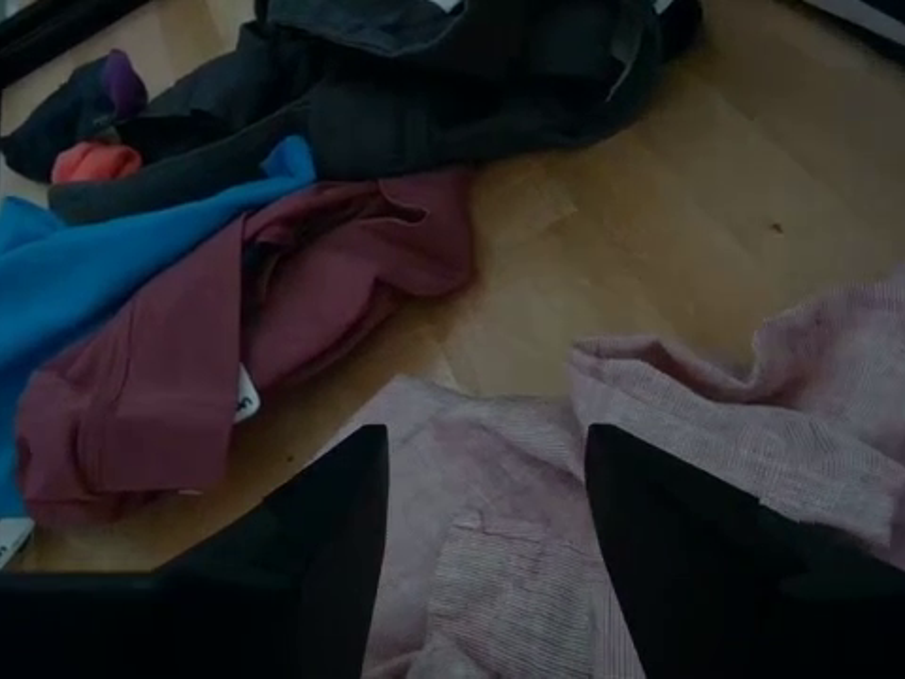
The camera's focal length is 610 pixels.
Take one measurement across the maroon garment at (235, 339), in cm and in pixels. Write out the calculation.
Physical span: about 22.8 cm
Edge pixels: (26, 506), (450, 169)
Apparent span = sqrt((450 - 26)^2 + (506 - 169)^2) = 542 px
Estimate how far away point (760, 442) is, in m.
0.15
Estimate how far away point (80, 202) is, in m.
0.31
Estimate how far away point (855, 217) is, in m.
0.25
